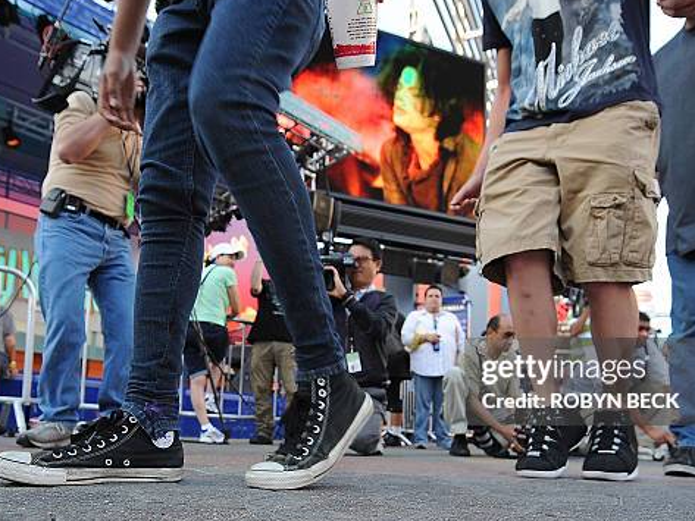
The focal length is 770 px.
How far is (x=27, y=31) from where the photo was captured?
24.5 ft

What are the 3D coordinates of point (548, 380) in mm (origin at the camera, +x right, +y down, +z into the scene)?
(510, 305, 1931)

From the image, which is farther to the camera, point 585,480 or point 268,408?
point 268,408

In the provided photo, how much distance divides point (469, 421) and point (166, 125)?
4.23m

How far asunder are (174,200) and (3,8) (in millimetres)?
6357

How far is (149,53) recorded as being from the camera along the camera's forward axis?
1.48 m

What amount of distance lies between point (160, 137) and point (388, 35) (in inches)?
461

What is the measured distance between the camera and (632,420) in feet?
6.15

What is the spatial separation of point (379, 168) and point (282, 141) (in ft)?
35.5

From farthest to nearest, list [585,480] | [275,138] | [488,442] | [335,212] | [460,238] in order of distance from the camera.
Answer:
[460,238] > [335,212] > [488,442] > [585,480] > [275,138]

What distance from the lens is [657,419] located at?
384 centimetres

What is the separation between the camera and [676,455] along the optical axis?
7.64ft

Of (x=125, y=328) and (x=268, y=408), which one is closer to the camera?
(x=125, y=328)

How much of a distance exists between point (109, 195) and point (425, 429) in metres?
4.51

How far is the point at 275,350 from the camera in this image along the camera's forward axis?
507 cm

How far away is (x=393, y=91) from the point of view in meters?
12.4

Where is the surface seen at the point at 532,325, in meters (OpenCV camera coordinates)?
(0.46, 0.16, 1.91)

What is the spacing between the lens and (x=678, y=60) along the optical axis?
8.61 feet

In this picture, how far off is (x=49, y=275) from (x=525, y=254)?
5.10 ft

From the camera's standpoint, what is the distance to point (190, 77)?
1380 millimetres

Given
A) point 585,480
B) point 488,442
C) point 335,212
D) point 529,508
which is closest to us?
point 529,508

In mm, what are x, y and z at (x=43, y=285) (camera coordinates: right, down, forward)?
(-1009, 84, 2619)
